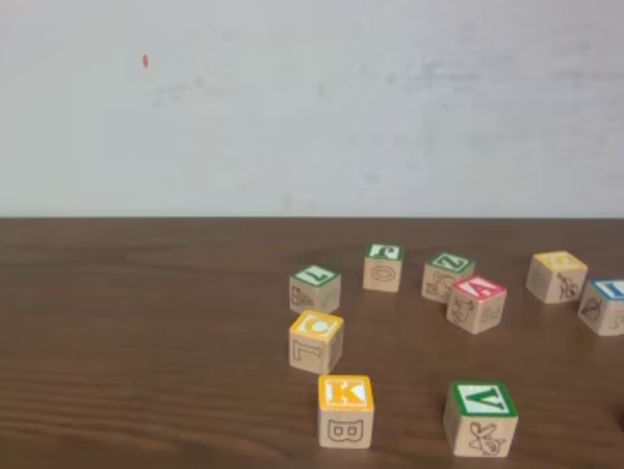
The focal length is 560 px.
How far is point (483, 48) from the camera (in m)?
0.512
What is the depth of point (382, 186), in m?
0.591
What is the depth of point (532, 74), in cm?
51.7
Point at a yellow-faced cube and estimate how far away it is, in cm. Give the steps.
Pixel: (346, 403)
Opposite edges: (346, 376), (346, 447)
Span in the image = 447 − 376 = 71 px
Physical span ≈ 4.1 cm
Depth = focal length × physical span / span in the image = 560 × 4.1 / 71 = 32.3 cm
